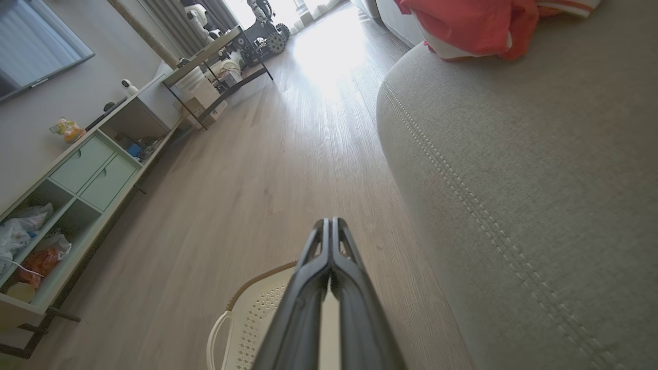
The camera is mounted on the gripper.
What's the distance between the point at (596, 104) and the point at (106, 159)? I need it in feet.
Approx. 6.8 ft
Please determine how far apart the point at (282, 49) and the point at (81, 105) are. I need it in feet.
Approx. 6.6 ft
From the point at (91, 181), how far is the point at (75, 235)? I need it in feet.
Approx. 1.1 ft
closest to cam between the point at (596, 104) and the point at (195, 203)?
The point at (596, 104)
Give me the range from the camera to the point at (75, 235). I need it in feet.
Approx. 4.7 ft
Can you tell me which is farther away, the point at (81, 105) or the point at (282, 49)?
The point at (282, 49)
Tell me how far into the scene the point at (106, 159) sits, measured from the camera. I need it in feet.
Approx. 5.1 ft
